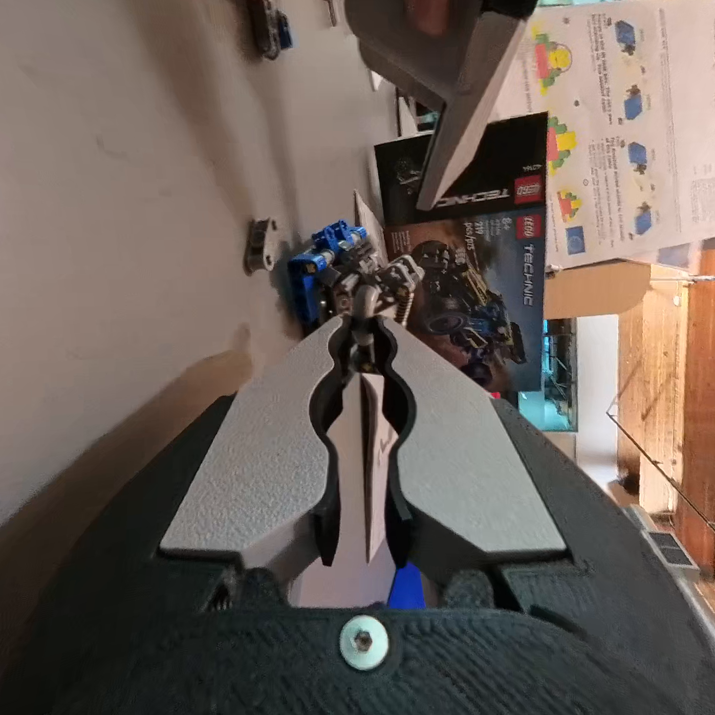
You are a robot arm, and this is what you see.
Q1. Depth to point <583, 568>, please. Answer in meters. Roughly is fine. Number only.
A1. 0.06

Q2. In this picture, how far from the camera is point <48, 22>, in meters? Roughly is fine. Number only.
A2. 0.09

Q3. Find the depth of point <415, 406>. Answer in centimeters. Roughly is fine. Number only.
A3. 9

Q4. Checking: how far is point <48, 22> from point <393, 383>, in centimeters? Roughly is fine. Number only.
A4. 11

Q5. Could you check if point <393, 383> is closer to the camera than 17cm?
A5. Yep.

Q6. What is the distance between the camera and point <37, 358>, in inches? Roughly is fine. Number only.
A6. 3

